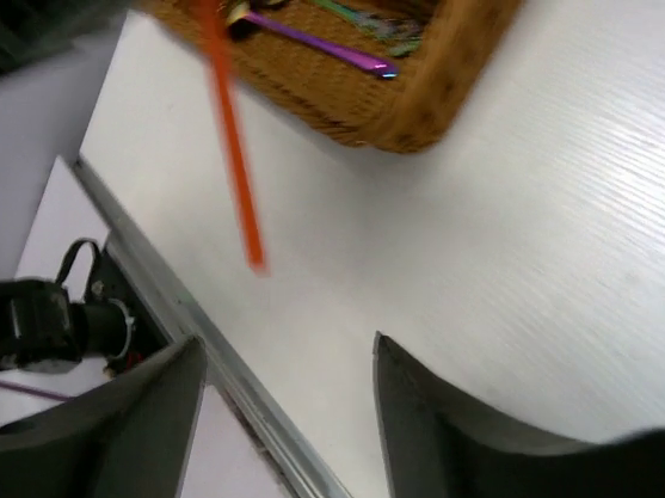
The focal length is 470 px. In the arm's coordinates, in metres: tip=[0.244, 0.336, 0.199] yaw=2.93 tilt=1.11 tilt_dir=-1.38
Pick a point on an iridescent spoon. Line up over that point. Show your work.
Iridescent spoon: pixel (368, 62)
Spot straight below the gripper: (481, 340)
Offset right in the image ≈ -0.069 m
Offset up in the image ≈ 0.197 m
Image right, in the arm's axes = (cos(yaw), sin(yaw)) = (cos(2.93), sin(2.93)) = (-0.978, 0.210)
Image up, in the arm's axes = (-sin(yaw), cos(yaw)) = (-0.210, -0.978)
Move = offset right × image right + offset up × image up = -0.069 × (-0.978, 0.210) + 0.197 × (-0.210, -0.978) = (0.026, -0.207) m
Target = tip + move = (0.244, 0.336) + (0.026, -0.207) = (0.270, 0.129) m
Length of the move = √(0.026² + (-0.207)²) = 0.209 m
Lined up before the move (within 0.02 m)? 0.209 ≥ 0.02, so no
